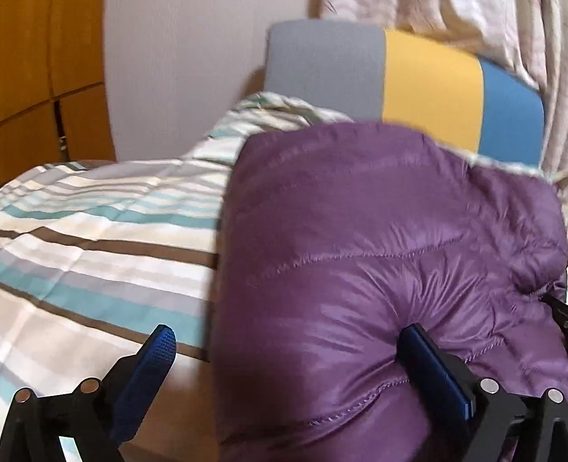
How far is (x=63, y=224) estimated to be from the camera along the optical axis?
0.262 metres

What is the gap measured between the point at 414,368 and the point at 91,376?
0.186 m

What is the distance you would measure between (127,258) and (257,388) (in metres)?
0.197

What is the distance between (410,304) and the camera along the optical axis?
11.2 centimetres

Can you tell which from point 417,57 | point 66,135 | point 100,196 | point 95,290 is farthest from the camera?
point 66,135

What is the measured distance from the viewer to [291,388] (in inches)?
3.13

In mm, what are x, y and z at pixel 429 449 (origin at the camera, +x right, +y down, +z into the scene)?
(48, 70, 60)

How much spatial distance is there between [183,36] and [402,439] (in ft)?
4.628

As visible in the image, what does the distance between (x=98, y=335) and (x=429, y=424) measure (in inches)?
8.12

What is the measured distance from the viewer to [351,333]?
9.4cm

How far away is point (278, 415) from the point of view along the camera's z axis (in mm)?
76

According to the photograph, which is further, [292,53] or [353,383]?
[292,53]

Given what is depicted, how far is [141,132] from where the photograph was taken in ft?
4.219

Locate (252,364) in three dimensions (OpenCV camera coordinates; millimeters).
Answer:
(-11, 48, 91)

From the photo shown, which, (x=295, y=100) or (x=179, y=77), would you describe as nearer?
(x=295, y=100)

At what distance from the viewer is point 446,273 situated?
0.403ft

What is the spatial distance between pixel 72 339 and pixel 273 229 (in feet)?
0.565

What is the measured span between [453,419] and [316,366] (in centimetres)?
5.0

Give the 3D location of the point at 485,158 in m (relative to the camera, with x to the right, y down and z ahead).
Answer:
(0.707, -0.271, 0.772)

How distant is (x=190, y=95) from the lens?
3.755 feet

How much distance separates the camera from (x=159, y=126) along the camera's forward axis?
1252mm

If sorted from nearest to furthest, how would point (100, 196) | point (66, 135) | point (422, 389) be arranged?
point (422, 389) < point (100, 196) < point (66, 135)

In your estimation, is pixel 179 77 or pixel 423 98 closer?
pixel 423 98
